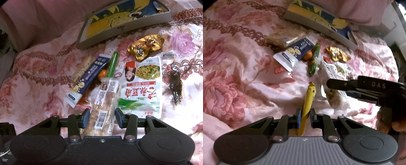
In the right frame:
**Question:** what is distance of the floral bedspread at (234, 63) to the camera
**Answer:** 6.1 inches

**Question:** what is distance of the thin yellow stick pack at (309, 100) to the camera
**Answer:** 5.4 inches

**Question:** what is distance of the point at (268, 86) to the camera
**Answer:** 6.7 inches

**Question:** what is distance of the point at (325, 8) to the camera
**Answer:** 17.0 inches

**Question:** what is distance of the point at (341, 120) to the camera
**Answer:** 3.3 inches

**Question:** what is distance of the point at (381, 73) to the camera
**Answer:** 16.8 inches

